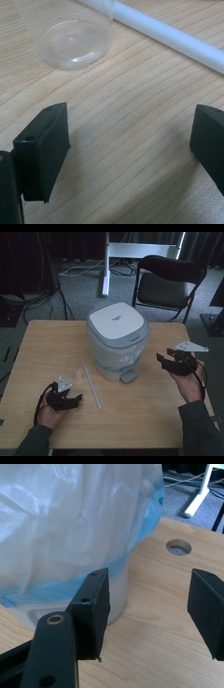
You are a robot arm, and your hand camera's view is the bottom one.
Input: Give me the depth of the surface at x=162, y=579. In millimetres, please. No need to be exact. Answer in a sentence.
Output: The depth is 339 millimetres.
Input: I want to know how far the surface at x=136, y=649 is from the camera. In millimetres, please. No need to be exact. Tell me briefly.
Output: 264 millimetres.
Input: Estimate the camera's range to the surface at x=9, y=542. In millimetres, please. No need to be exact. Tell me briefly.
Output: Somewhere near 132 millimetres.
Input: Can you estimate how far the surface at x=18, y=535 is from the surface at x=130, y=620 in millimetres? No need to be exact. Tell me briefly.
Output: Best guess: 203 millimetres.
Input: Find the distance between the surface at x=74, y=486 and the surface at x=162, y=579. In millimetres, please. No need to be exact. Tell me briefly.
Output: roughly 250 millimetres
Input: Can you see whether the surface at x=97, y=640 or the surface at x=74, y=486 is farther from the camera? Answer in a sentence.
Output: The surface at x=74, y=486 is the more distant one.
Input: Find the distance between the surface at x=130, y=620 and the camera. In millimetres, please. No need to be exact. Tell me briefly.
Output: Roughly 292 millimetres from the viewpoint.
